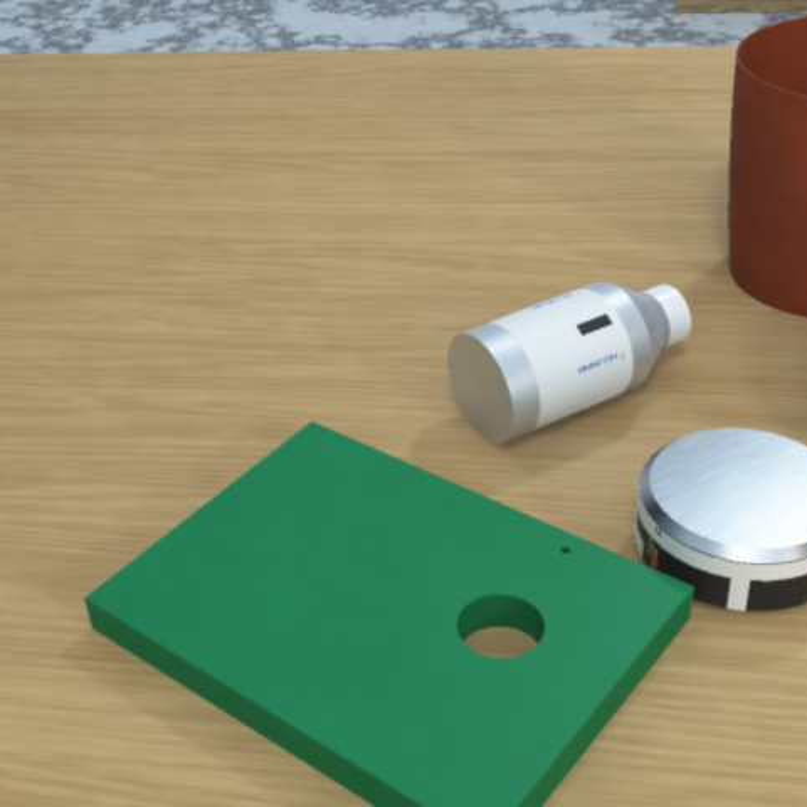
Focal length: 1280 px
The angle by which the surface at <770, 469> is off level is 0°.
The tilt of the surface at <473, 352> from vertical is 0°.
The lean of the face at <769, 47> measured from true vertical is 1°.
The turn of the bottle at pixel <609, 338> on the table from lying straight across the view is 31°.
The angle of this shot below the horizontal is 36°.
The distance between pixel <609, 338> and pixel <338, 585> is 7 in.
